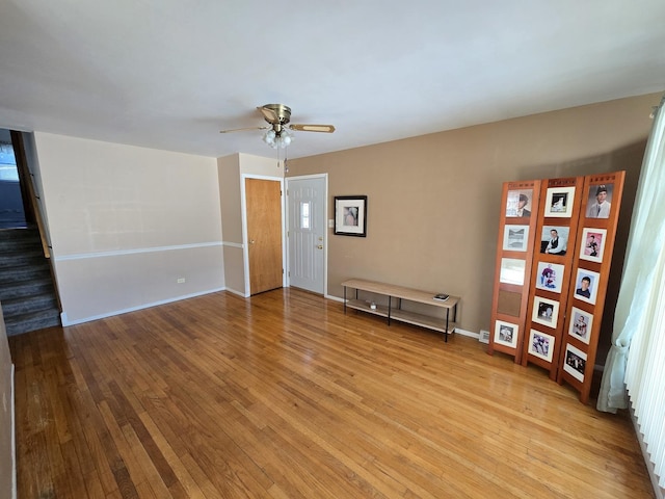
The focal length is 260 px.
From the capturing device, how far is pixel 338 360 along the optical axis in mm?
2754

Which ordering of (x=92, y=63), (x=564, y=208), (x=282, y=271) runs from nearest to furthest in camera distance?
(x=92, y=63)
(x=564, y=208)
(x=282, y=271)

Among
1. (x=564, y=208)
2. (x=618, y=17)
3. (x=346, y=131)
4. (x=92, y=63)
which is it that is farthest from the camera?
(x=346, y=131)

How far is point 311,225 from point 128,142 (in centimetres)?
292

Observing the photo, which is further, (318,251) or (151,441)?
(318,251)

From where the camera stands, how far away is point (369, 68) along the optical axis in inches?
70.4

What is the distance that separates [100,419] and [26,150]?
4.63 meters

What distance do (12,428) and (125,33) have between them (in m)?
2.68

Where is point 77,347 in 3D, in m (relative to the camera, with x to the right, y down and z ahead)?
(-2.90, 1.11, 2.99)

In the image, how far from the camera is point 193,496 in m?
1.45

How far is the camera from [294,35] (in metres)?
1.46

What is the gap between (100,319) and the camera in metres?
3.75

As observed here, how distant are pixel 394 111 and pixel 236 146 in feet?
7.89

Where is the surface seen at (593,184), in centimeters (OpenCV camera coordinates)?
(210, -52, 212)

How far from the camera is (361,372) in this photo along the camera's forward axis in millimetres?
2547

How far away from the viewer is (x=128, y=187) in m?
3.92

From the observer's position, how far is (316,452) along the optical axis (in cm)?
171

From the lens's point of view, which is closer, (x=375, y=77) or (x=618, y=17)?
(x=618, y=17)

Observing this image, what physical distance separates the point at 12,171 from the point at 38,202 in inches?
222

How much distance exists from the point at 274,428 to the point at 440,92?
9.43 feet

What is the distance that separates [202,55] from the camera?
1636 millimetres

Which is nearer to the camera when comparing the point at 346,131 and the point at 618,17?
the point at 618,17

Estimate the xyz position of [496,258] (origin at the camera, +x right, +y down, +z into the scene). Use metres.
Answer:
(1.76, 0.09, 2.83)
